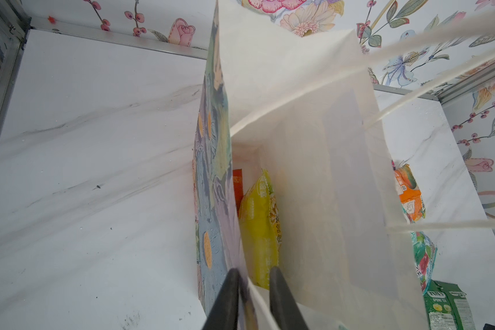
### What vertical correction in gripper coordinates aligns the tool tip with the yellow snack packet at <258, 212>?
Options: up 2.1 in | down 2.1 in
down 2.1 in

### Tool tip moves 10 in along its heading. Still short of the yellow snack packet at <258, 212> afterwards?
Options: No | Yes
No

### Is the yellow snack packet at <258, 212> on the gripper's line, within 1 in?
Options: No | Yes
No

